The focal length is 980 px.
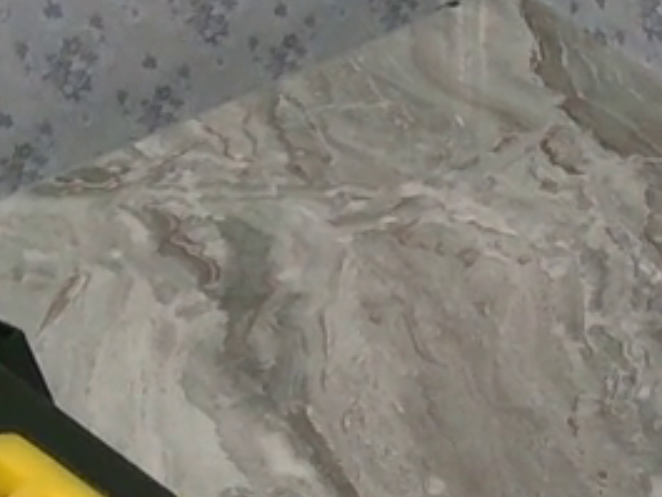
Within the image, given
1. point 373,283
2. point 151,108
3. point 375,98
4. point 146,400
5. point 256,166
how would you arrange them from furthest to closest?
1. point 151,108
2. point 375,98
3. point 256,166
4. point 373,283
5. point 146,400

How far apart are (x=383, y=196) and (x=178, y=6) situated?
232mm

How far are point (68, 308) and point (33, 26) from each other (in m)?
0.22

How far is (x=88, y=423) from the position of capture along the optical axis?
0.54 m

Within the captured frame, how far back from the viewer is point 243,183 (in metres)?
0.67

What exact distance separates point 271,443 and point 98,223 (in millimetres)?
221

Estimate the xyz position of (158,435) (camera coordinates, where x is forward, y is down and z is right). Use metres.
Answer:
(0.524, 0.101, -0.093)

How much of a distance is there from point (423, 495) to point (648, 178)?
0.941ft

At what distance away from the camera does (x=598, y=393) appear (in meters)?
0.52

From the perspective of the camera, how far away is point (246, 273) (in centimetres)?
61.0

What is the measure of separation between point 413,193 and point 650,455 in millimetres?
244

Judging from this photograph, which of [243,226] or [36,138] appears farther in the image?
[36,138]

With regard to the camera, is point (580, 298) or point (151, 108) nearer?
point (580, 298)

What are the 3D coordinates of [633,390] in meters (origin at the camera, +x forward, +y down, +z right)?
(0.516, 0.077, 0.164)

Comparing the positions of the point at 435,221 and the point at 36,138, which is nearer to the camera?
the point at 435,221

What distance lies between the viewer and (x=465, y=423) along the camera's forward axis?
511mm

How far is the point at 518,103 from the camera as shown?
715 millimetres

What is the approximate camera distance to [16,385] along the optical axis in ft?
0.44

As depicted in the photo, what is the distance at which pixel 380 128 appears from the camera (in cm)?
70.6

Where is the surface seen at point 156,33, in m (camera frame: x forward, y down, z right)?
(0.762, -0.158, -0.129)

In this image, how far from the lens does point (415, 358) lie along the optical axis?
0.55 metres

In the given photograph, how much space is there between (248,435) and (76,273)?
176 millimetres

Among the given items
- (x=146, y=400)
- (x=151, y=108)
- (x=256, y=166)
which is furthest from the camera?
(x=151, y=108)
